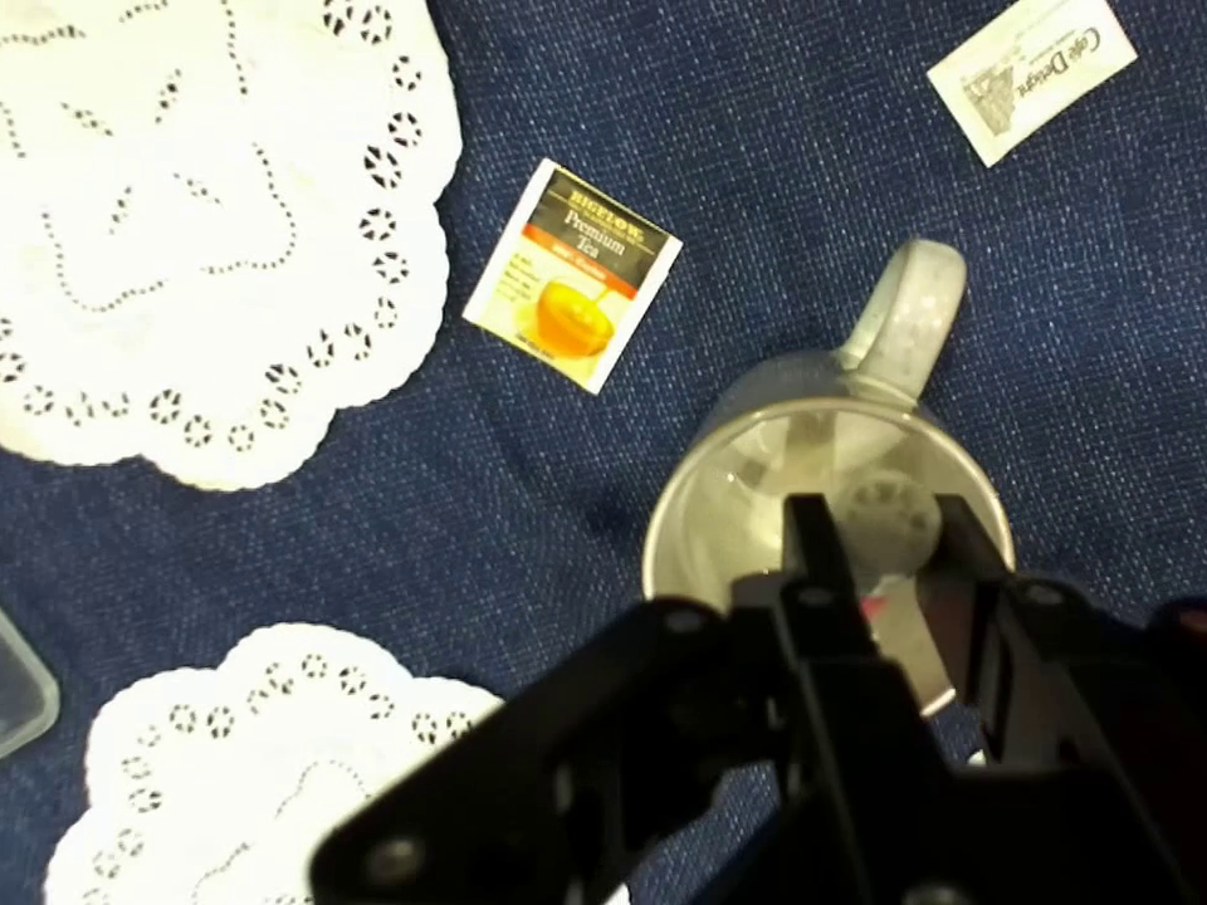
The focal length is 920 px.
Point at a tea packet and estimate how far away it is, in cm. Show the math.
Position in the image: (573, 278)
Opposite edges: (527, 353), (613, 201)
Size in the image = sqrt((613 - 527)^2 + (353 - 201)^2) = 175 px
Actual size ≈ 6.3 cm
Depth = focal length * actual size / size in the image = 920 * 6.3 / 175 = 33.1 cm
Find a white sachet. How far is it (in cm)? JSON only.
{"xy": [1030, 76], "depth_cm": 30.3}
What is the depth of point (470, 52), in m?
0.313
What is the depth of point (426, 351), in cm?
33.5
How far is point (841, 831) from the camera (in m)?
0.078
